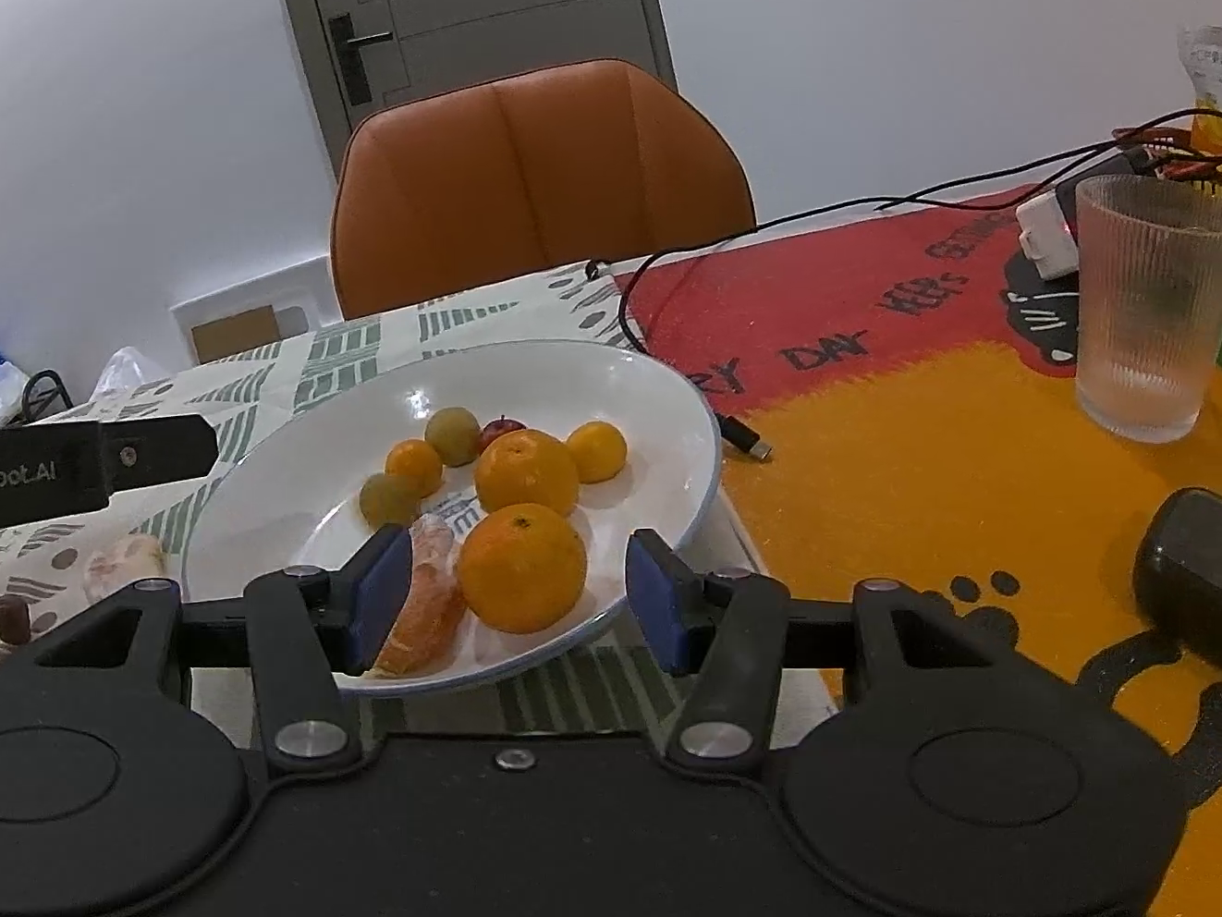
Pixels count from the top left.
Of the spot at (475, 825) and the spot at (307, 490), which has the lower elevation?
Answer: The spot at (307, 490)
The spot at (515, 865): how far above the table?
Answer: About 4.9 inches
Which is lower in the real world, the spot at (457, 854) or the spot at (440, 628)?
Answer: The spot at (440, 628)
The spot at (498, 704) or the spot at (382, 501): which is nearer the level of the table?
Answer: The spot at (498, 704)
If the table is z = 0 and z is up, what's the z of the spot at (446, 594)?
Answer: About 0.9 inches
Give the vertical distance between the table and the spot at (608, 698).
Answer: About 0.0 inches
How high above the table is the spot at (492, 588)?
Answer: About 1.2 inches
